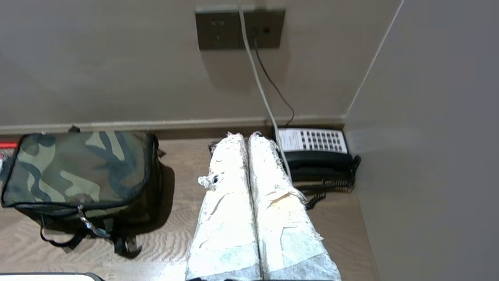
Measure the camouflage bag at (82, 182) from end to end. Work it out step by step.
Physical size ≈ 30.0 cm
Endpoints: (73, 248), (90, 132)
Size in pixels = √((90 - 73)² + (248 - 132)²) = 117 px
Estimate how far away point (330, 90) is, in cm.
74.0
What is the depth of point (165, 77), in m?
0.701
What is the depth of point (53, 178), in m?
0.634
